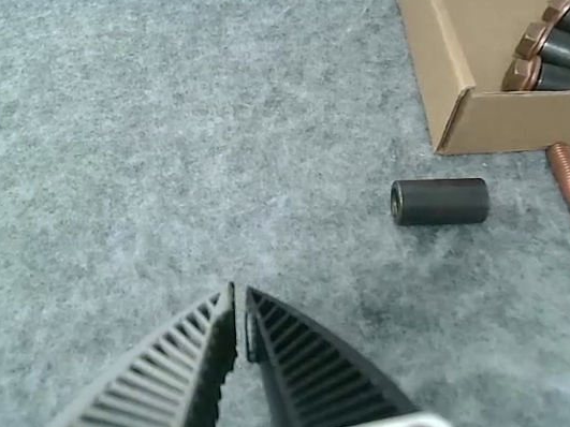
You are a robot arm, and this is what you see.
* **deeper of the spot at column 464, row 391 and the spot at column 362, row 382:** The spot at column 464, row 391.
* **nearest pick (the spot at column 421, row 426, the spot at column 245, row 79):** The spot at column 421, row 426.
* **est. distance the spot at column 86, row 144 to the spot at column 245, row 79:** 7.4cm.
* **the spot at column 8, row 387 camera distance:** 16.7cm.
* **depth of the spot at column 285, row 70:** 21.7cm.
